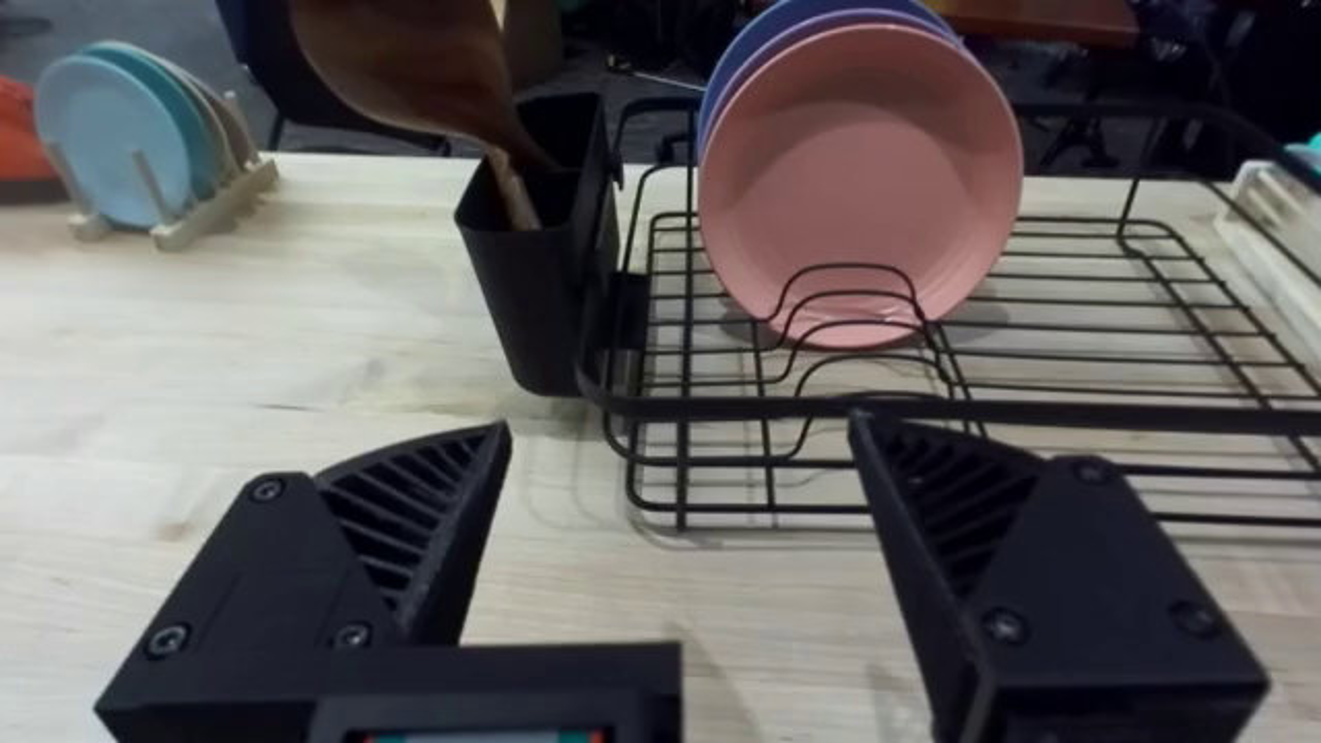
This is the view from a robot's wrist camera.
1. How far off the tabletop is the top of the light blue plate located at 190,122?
Approx. 121mm.
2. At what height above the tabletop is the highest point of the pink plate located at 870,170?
Approx. 165mm.
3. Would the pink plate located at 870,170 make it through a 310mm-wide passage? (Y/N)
Y.
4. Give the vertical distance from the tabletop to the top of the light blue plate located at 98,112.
Approx. 115mm.
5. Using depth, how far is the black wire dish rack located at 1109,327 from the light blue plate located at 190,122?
Approx. 622mm.
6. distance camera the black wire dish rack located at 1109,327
Approx. 473mm.
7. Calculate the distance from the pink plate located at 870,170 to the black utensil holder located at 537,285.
Approx. 208mm.
